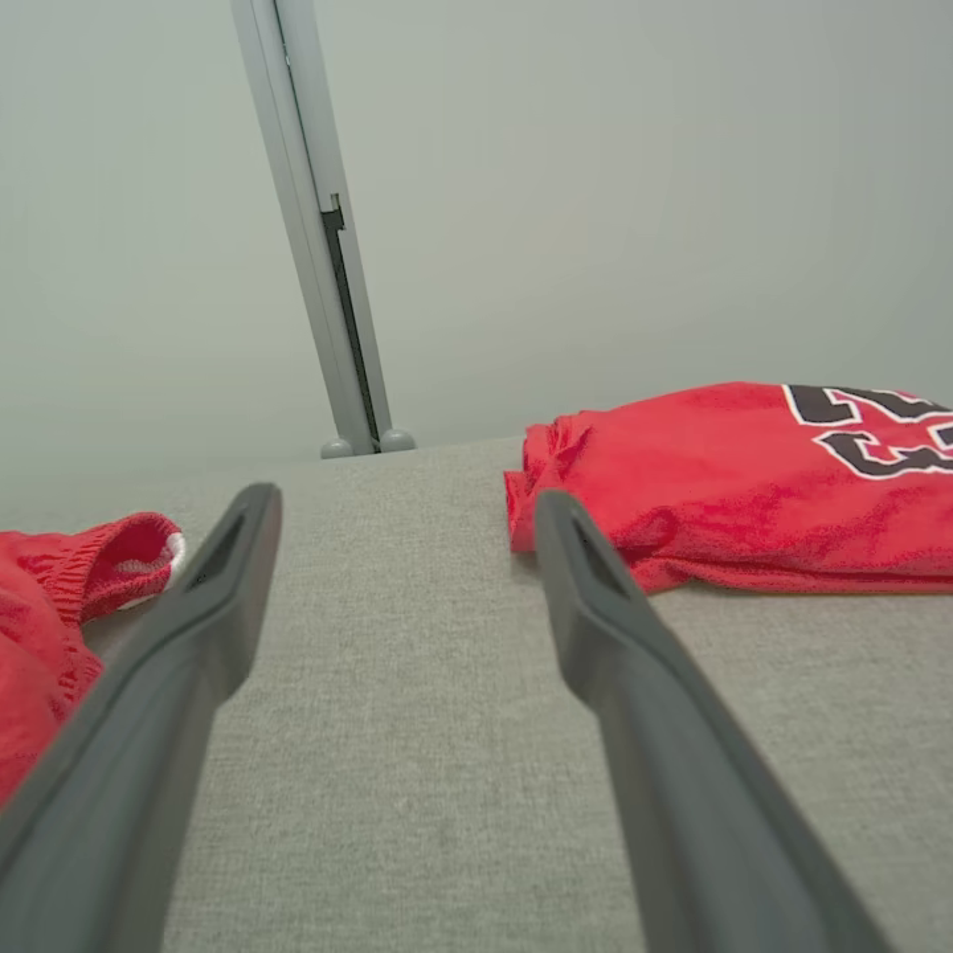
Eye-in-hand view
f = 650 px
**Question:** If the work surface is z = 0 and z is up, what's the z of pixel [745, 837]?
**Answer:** 12.6 cm

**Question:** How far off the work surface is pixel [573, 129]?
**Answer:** 15.4 cm

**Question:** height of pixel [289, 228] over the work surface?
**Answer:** 10.4 cm

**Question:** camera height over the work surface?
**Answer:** 18.8 cm

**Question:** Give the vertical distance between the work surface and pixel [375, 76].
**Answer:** 21.9 cm

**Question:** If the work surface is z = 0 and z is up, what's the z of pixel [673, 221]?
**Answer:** 6.5 cm

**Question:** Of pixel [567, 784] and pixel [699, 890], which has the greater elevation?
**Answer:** pixel [699, 890]

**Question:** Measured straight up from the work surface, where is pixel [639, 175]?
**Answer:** 10.9 cm

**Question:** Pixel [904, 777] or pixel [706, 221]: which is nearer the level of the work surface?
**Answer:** pixel [904, 777]

